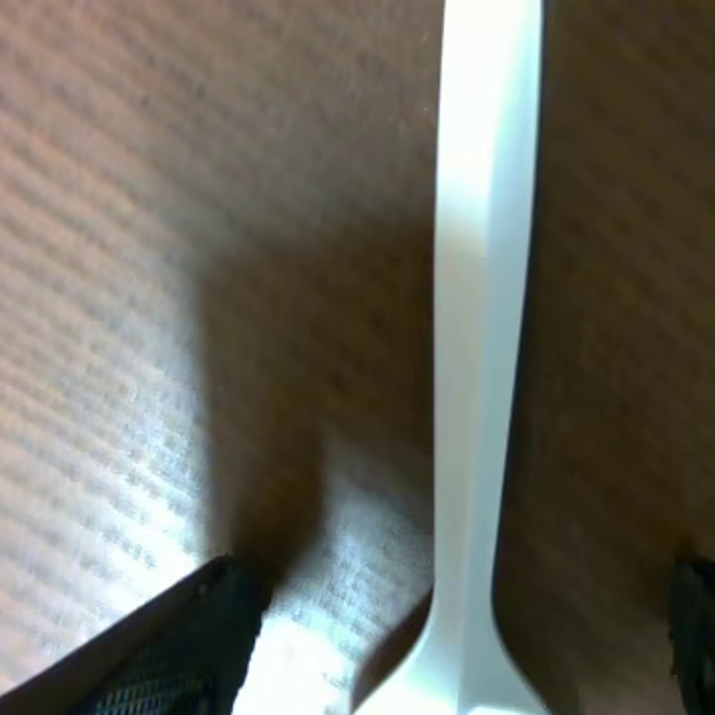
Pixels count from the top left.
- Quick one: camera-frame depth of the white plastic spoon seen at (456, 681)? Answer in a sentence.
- The image puts the white plastic spoon seen at (456, 681) at a depth of 9.4 cm.
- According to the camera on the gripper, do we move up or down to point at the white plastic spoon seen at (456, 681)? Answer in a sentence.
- To point right at the white plastic spoon seen at (456, 681), the image-frame shift for the gripper is down.
